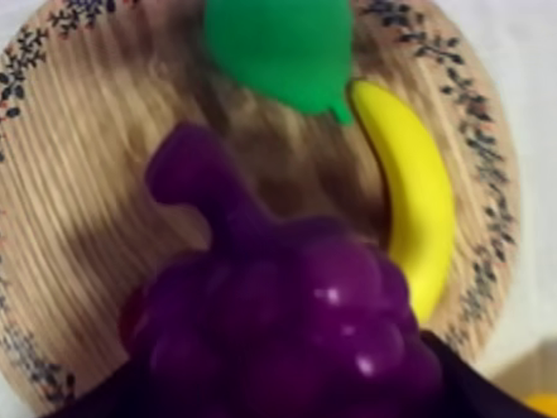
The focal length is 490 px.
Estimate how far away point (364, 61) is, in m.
0.238
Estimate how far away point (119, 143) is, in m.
0.220
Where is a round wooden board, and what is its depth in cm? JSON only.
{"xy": [25, 227], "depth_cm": 20.9}
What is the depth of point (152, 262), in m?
0.231
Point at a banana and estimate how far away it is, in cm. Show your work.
Position in the image: (417, 202)
Edges: (388, 91), (439, 299)
Size in pixels = sqrt((439 - 388)**2 + (299 - 91)**2) = 214 px
Real size ~ 10.6 cm
Distance from the camera = focal length * real size / size in pixels = 490 * 10.6 / 214 = 24.3 cm
